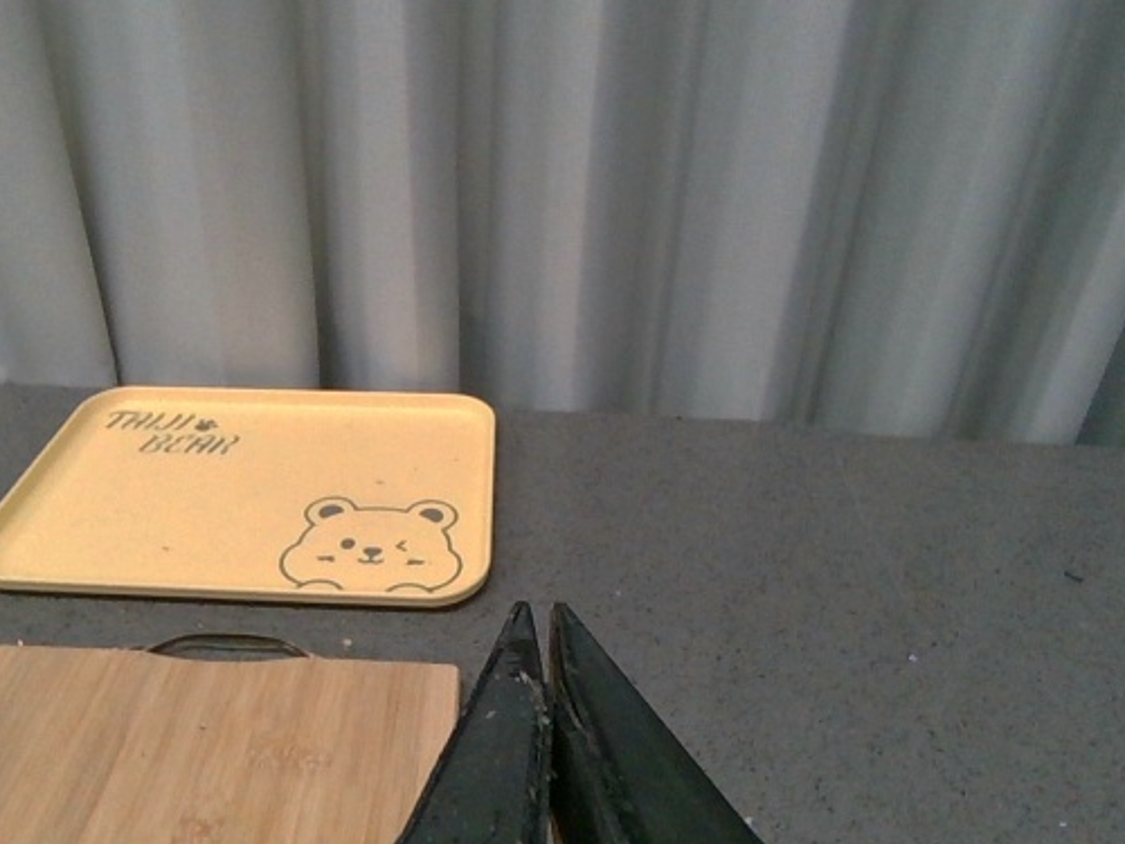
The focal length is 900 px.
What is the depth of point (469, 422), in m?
0.68
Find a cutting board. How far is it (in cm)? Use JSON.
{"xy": [113, 802], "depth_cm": 37.3}
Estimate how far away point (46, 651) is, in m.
0.45
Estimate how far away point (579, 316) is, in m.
0.66
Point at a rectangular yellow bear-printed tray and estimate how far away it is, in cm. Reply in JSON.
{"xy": [343, 498], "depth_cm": 58.9}
